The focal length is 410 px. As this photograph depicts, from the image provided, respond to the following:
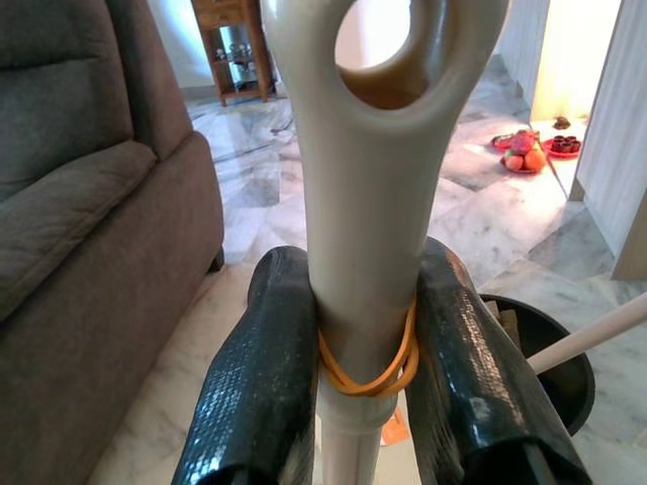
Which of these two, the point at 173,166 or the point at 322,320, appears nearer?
the point at 322,320

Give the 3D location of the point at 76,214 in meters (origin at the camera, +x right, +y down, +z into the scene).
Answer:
(-0.473, -0.051, 0.781)

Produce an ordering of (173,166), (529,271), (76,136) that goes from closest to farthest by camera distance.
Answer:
1. (76,136)
2. (173,166)
3. (529,271)

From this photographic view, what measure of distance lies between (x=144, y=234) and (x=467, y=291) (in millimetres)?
924

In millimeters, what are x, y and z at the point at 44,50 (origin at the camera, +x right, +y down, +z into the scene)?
(-564, -384, 831)

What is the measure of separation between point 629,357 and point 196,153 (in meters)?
1.156

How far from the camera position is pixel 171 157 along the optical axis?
1020 millimetres

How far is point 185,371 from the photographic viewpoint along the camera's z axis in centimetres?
107.7

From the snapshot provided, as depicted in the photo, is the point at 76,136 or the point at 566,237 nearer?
the point at 76,136

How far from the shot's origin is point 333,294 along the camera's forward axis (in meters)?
0.073

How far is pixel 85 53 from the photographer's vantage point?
0.847 metres

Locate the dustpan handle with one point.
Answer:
(368, 203)

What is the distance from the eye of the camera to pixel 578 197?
1391 mm

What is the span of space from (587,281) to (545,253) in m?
0.147

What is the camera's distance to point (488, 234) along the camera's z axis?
1.334 m

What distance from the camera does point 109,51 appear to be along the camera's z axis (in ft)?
2.876

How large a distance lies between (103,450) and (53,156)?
62.2 cm

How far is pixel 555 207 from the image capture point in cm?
139.2
